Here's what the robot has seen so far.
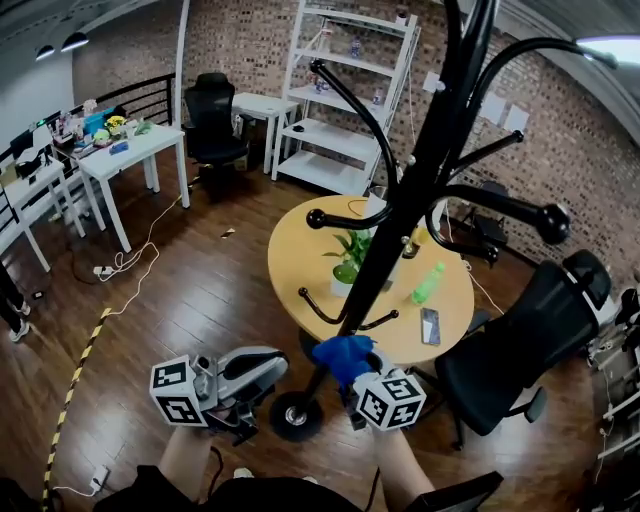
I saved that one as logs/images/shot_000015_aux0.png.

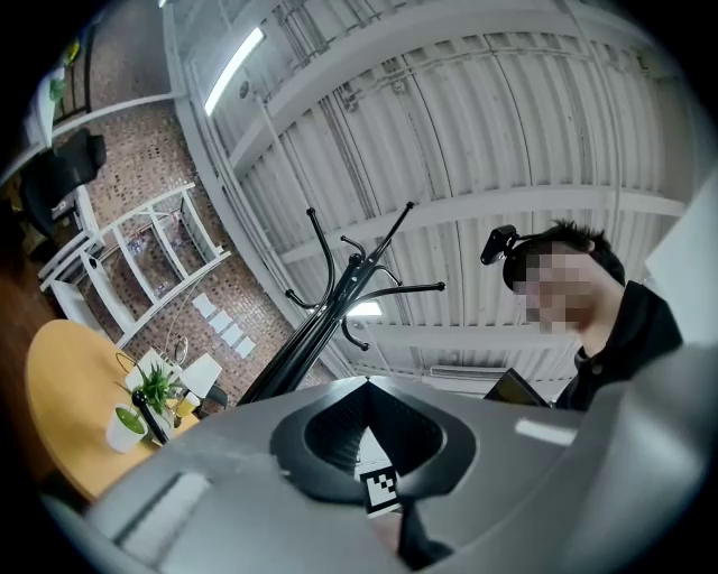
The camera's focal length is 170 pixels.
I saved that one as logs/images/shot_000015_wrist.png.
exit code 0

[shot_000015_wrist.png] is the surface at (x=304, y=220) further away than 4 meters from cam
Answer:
No.
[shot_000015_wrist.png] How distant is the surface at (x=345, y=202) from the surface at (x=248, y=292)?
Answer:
Looks like 2.09 meters.
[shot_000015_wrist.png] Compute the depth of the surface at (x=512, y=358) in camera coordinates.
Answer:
Its depth is about 2.19 meters.
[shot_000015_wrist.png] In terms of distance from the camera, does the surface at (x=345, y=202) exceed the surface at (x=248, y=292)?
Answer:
No.
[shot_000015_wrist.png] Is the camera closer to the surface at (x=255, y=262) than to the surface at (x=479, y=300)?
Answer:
No.
